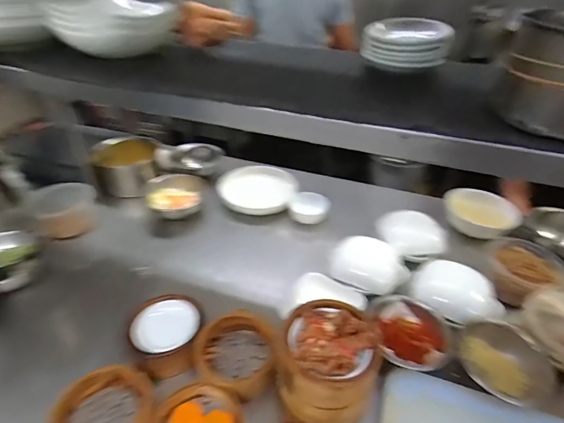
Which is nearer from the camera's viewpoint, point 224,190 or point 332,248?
point 332,248

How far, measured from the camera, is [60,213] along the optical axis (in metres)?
0.952

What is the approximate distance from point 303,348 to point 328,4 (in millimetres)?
1585

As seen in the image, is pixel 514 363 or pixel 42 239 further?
pixel 42 239

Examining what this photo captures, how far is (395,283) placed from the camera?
0.751 m

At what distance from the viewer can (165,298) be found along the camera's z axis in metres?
0.725

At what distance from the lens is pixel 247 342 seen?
657 mm

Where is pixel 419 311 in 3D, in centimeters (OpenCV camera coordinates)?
(27.6, 20.1, 70.6)

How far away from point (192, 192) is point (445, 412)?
798 millimetres

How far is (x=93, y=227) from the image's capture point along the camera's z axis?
3.253ft

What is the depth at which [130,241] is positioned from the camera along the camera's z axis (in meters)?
1.019

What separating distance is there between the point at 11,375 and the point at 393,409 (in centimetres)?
74.8

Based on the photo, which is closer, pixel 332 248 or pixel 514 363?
pixel 514 363

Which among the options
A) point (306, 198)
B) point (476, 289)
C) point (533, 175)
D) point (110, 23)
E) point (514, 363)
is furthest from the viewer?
point (306, 198)

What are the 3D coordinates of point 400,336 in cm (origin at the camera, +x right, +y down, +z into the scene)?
(22.9, 24.2, 68.0)

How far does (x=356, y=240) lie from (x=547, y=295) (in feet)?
1.329

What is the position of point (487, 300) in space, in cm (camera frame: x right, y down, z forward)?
(42.4, 18.3, 72.6)

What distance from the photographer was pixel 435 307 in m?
0.736

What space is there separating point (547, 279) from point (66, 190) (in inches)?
46.85

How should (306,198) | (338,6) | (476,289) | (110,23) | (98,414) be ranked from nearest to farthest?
(110,23), (98,414), (476,289), (306,198), (338,6)

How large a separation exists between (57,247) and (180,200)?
34.4 cm

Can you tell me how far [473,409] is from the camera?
22.27 inches

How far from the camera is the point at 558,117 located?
43.9 centimetres
